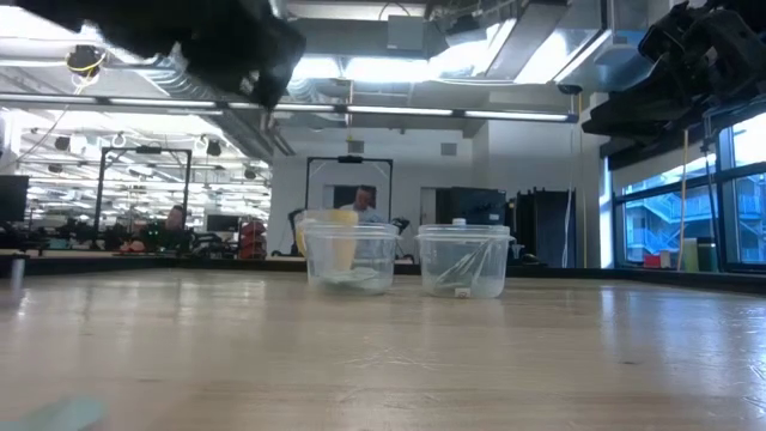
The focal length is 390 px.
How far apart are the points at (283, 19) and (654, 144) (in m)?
0.422
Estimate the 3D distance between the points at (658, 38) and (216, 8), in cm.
44.6
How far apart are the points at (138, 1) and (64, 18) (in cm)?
17.9
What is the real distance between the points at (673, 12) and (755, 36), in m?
0.087
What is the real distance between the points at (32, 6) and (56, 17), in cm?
1.3
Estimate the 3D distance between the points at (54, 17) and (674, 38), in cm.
52.1
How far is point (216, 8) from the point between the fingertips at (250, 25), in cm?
1.5
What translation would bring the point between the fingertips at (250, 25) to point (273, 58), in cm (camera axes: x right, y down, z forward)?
0.5, 0.7, 1.3
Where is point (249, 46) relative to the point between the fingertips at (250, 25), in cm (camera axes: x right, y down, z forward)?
-0.8, -0.1, 2.1
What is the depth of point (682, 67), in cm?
34.9
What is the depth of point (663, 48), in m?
0.403
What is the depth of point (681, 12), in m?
0.367
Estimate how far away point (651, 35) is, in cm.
40.6
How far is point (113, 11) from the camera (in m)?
0.149
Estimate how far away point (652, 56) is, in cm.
42.3
